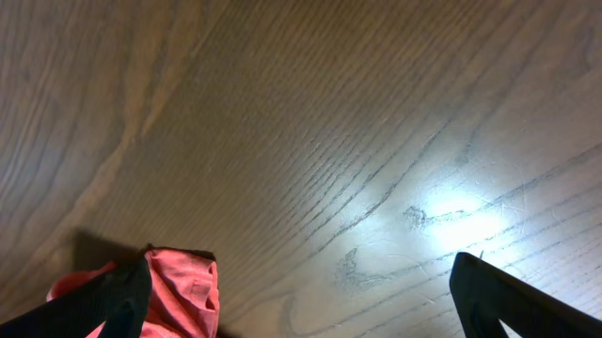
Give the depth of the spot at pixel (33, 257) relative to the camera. 32.3 cm
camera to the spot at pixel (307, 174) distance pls 22.0 cm
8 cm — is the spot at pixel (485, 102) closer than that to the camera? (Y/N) N
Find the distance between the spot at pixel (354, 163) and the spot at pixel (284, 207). 6.4 cm
